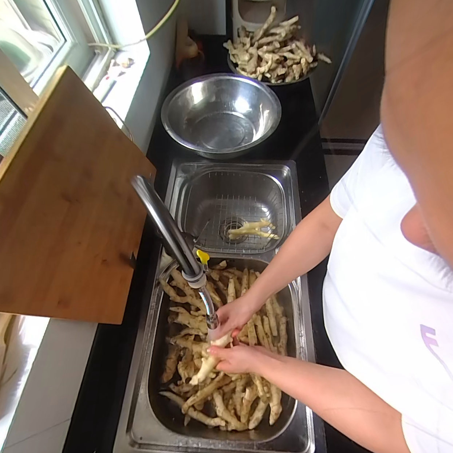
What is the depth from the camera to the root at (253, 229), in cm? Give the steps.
Opposite edges: (227, 234), (277, 234)
Real size parallel to the image plane ≈ 16.2 cm
Size in the image = 277 - 227 = 50 px
Focal length ≈ 230 px
Distance from the camera = focal length × real size / size in the image = 230 × 16.2 / 50 = 74.5 cm
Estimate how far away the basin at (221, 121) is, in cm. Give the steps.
Opposite edges: (160, 115), (281, 115)
Real size parallel to the image plane ≈ 41.9 cm
Size in the image = 281 - 160 = 121 px
Distance from the camera = focal length × real size / size in the image = 230 × 41.9 / 121 = 79.6 cm
